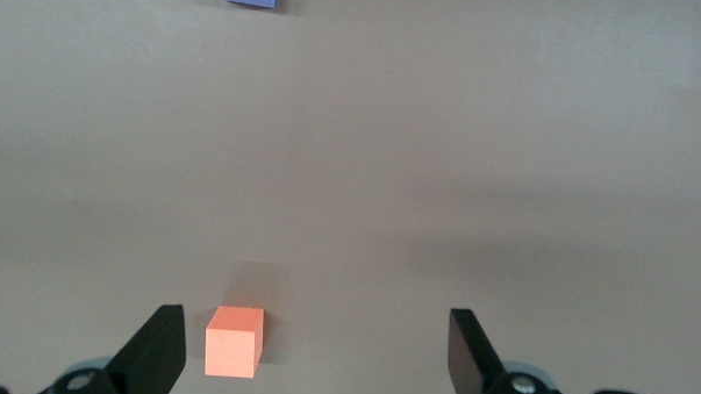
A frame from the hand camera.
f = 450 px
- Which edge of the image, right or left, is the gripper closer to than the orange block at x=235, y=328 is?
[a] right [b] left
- [a]
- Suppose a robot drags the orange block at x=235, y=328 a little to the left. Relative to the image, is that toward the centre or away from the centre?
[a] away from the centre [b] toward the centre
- [a]
